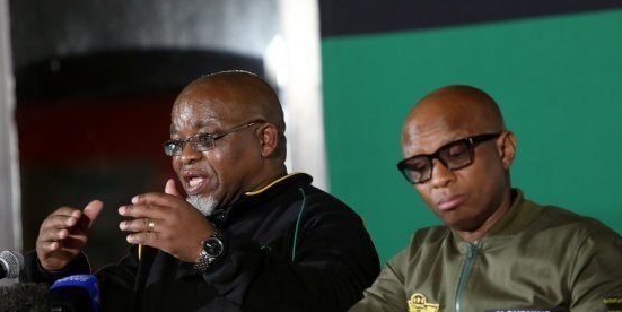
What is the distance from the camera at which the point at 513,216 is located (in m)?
4.32

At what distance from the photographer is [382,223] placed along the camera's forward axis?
7.30 m

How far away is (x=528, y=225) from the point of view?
428cm

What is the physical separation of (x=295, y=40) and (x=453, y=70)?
1.03 meters

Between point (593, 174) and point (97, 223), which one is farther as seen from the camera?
point (97, 223)

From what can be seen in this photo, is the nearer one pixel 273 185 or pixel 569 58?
pixel 273 185

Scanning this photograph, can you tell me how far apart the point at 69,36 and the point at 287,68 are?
112cm

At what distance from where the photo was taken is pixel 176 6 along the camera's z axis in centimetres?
843

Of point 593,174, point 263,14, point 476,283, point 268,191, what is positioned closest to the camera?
point 476,283

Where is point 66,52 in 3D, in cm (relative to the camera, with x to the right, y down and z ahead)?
(-97, -41, 864)

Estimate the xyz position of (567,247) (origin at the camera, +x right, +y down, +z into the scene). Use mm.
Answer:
(474, 168, 4050)

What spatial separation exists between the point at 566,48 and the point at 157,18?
2228mm

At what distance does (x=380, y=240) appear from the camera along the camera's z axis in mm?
7300

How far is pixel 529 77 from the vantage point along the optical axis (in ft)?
22.3

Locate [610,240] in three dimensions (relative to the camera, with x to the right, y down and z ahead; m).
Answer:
(0.55, 0.15, 4.00)

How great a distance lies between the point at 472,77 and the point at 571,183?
0.50 meters

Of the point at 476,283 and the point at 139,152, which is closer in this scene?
the point at 476,283

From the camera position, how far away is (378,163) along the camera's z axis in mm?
7328

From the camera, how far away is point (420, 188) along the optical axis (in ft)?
14.3

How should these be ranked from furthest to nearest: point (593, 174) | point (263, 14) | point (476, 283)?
point (263, 14) > point (593, 174) > point (476, 283)

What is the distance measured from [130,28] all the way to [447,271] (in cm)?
433

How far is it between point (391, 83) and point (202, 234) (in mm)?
2622

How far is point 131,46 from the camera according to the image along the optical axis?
335 inches
